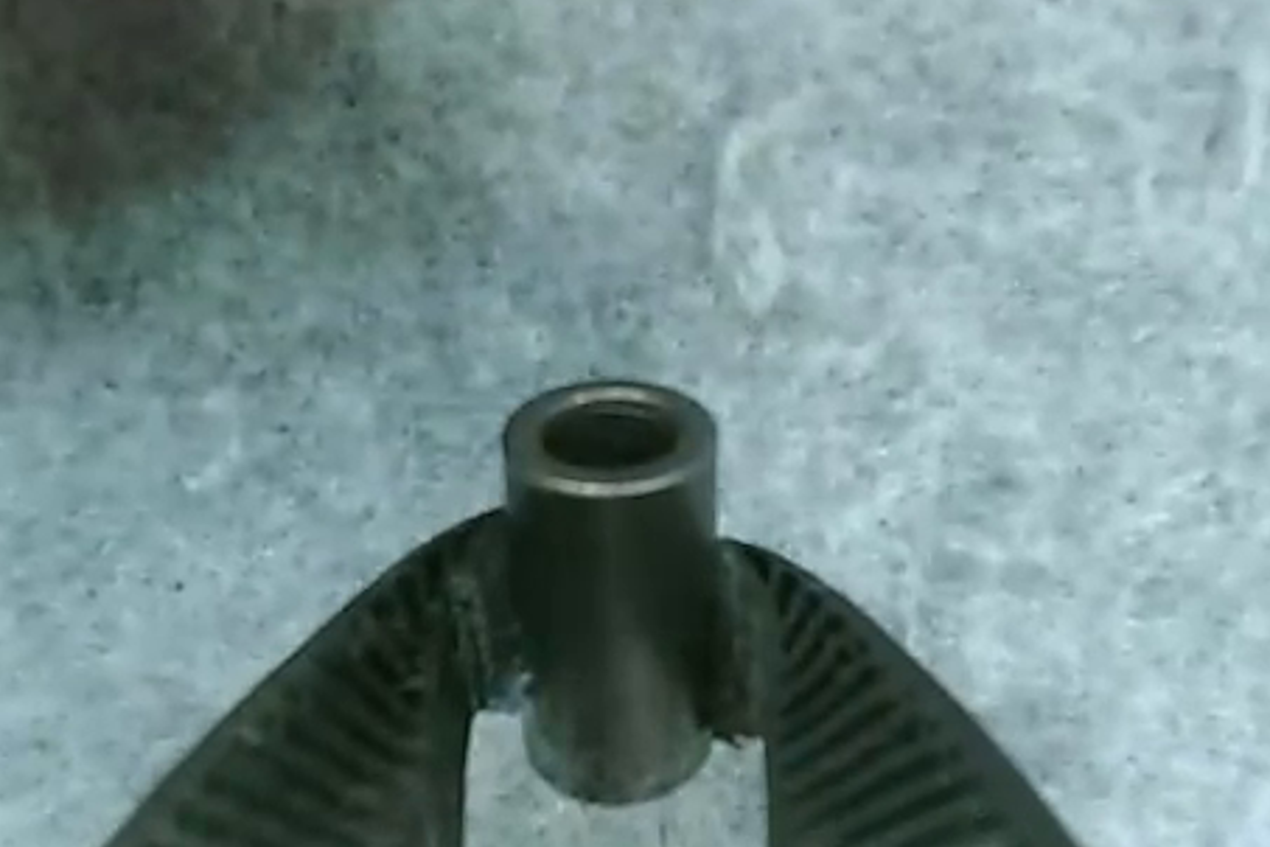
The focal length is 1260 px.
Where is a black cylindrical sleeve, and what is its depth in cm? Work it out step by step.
Pixel: (612, 573)
Opposite edges: (596, 379), (645, 800)
Size in the image = √((645 − 596)² + (800 − 379)²) = 424 px
Real size ≈ 4.0 cm
Depth = focal length × real size ÷ size in the image = 1260 × 4.0 ÷ 424 = 11.9 cm
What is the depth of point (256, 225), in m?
0.147
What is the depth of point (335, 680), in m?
0.099
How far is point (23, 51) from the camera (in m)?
0.147
